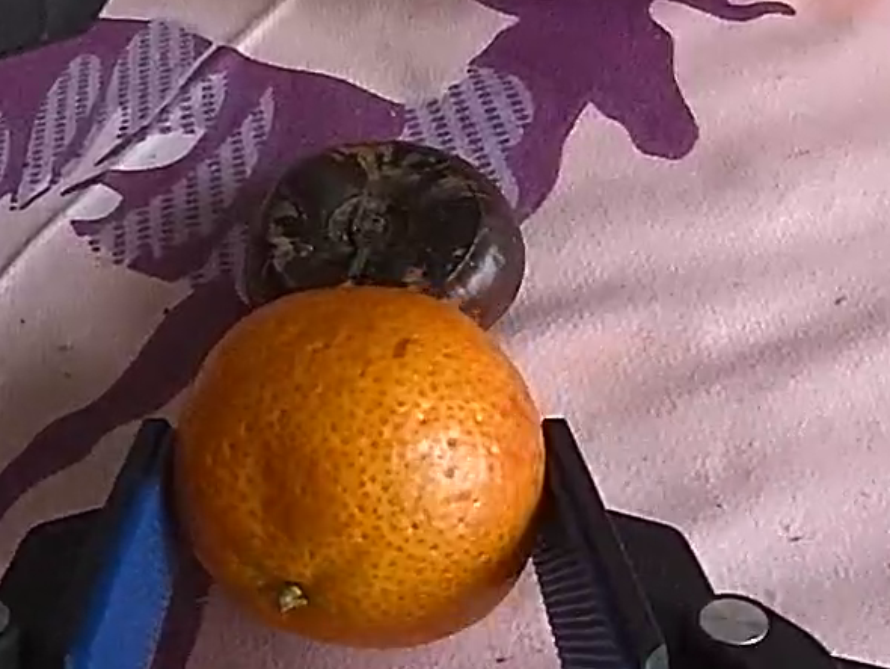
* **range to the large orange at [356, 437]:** 3.8 inches
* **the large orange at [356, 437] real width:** 1.7 inches
